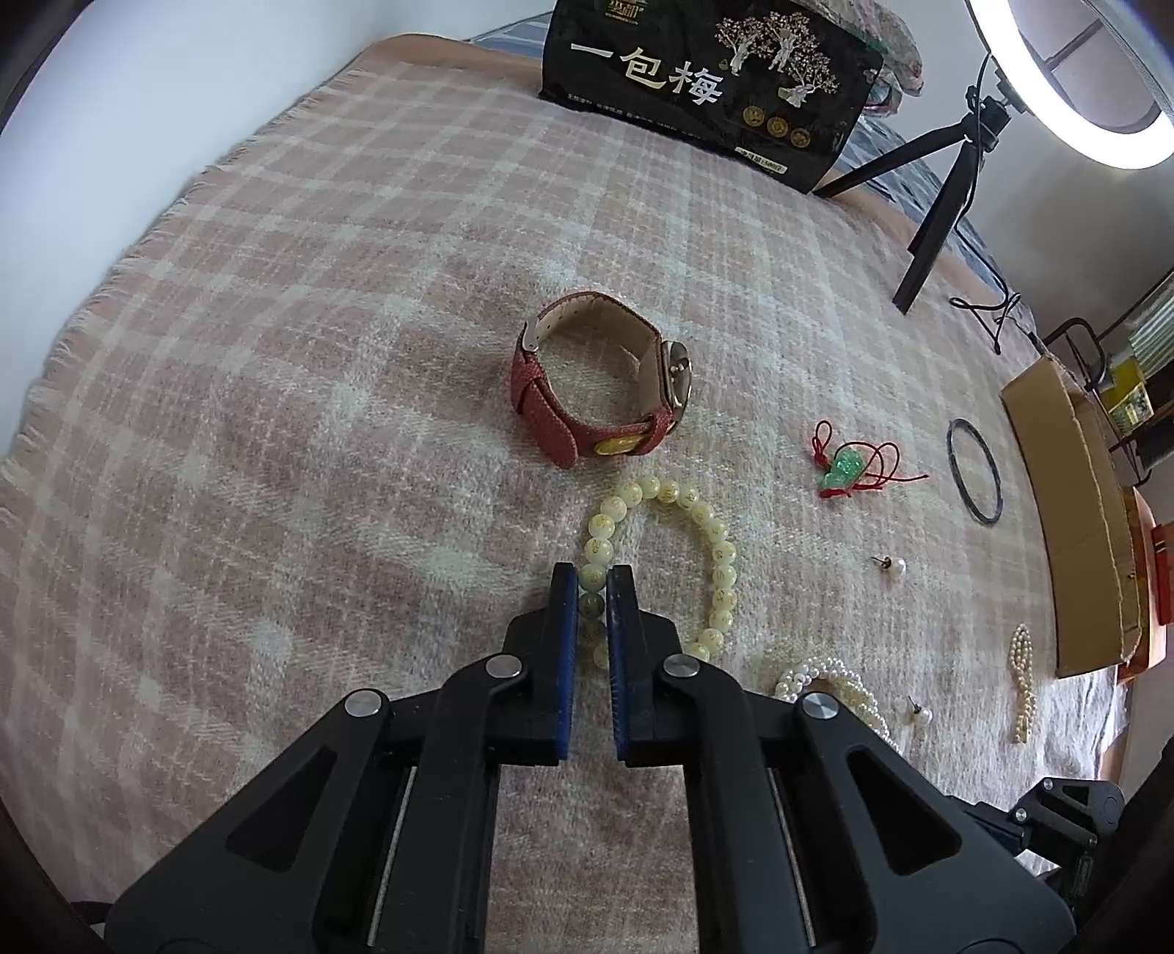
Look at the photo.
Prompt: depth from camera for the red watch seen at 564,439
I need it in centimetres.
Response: 13.1

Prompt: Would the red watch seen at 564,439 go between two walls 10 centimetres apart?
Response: Yes.

